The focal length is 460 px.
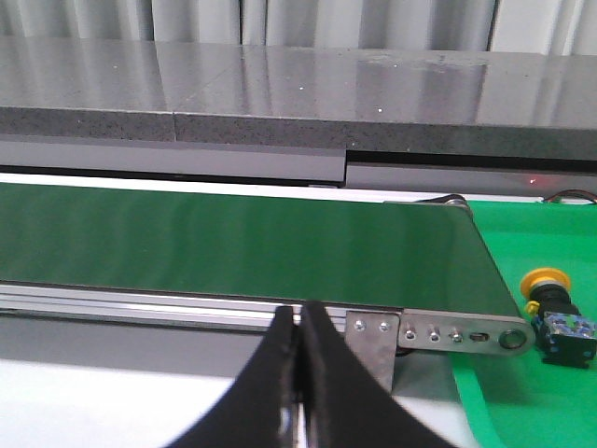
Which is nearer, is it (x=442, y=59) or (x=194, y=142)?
(x=194, y=142)

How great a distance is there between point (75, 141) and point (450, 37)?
0.921m

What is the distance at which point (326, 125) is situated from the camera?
572 mm

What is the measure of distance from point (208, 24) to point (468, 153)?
2.732 feet

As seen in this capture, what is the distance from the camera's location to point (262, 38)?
1169mm

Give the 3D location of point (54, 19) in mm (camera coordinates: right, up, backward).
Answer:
(-621, 500, -1194)

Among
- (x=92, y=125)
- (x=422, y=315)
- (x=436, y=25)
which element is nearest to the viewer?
(x=422, y=315)

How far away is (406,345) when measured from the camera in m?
0.293

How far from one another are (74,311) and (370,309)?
19.7cm

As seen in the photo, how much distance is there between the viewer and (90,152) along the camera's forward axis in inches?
24.54

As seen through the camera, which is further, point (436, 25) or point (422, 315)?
point (436, 25)

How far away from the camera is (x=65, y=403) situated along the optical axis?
1.004 ft

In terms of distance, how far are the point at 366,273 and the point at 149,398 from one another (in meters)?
0.170

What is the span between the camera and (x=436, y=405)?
31.1 centimetres

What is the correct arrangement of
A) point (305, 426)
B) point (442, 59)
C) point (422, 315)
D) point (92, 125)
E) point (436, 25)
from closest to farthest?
point (305, 426) < point (422, 315) < point (92, 125) < point (442, 59) < point (436, 25)

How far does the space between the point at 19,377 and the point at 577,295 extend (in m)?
0.462

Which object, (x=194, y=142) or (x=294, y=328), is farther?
(x=194, y=142)

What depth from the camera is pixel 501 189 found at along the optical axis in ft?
1.998

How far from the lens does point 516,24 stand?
3.555ft

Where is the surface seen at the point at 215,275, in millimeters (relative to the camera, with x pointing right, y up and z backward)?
(-56, -43, -317)

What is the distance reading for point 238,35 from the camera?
1.175m

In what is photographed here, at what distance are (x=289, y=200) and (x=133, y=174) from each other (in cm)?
30.9

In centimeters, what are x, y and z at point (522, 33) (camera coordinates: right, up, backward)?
(53.4, 42.3, -109.0)
